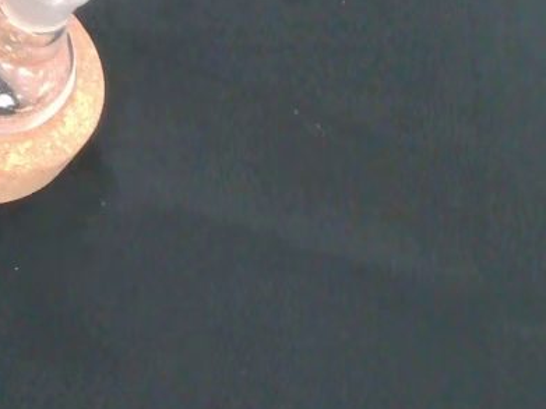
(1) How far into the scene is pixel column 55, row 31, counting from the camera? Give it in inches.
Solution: about 9.9 in
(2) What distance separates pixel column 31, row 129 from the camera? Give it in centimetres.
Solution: about 27.5 cm
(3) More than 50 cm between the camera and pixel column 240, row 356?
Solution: no
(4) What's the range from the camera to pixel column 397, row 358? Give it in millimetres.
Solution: about 369 mm
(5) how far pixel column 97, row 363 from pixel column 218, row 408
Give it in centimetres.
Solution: about 4.9 cm
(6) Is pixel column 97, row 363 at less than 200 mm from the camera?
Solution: no
